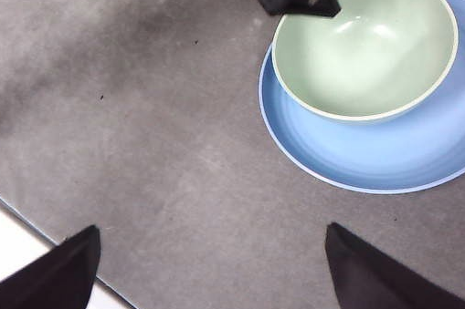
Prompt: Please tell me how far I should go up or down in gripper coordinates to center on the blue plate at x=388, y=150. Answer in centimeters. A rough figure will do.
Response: 6 down

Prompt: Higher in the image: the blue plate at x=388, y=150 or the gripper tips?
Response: the blue plate at x=388, y=150

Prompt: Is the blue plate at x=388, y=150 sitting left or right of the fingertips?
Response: right

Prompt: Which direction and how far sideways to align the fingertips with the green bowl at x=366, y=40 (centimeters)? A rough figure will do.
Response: 14 right

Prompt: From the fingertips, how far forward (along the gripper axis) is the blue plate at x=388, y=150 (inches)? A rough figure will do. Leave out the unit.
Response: 8

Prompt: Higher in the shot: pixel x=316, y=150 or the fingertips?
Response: pixel x=316, y=150

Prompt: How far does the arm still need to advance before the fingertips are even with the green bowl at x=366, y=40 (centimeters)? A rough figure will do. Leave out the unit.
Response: 29

